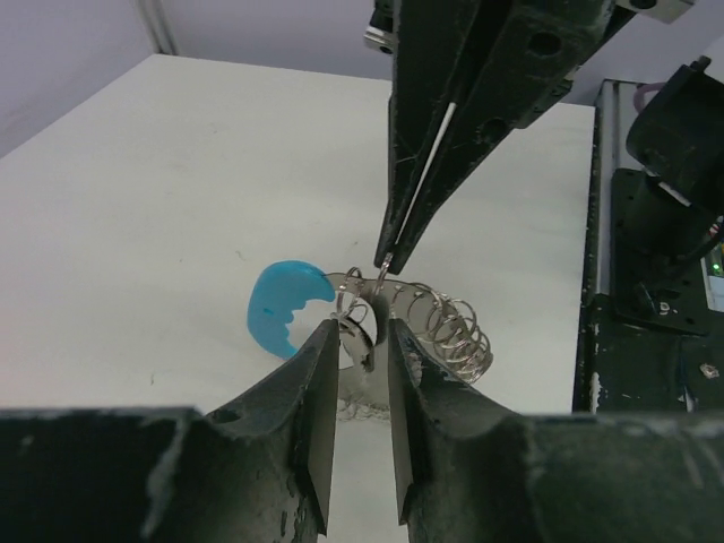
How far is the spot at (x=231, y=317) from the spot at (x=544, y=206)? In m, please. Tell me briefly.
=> The Euclidean distance from the spot at (x=231, y=317) to the spot at (x=544, y=206) measures 0.322 meters.
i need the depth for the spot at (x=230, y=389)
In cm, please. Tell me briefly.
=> The distance between the lens and the spot at (x=230, y=389) is 33.3 centimeters.
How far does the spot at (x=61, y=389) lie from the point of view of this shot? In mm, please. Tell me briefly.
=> Seen from the camera, the spot at (x=61, y=389) lies at a depth of 340 millimeters.
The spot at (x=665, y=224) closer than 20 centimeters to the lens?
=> no
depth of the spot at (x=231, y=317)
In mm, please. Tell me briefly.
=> The spot at (x=231, y=317) lies at roughly 376 millimeters from the camera.
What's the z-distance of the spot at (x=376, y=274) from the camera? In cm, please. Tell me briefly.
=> Relative to the camera, the spot at (x=376, y=274) sits at a depth of 39.8 centimeters.
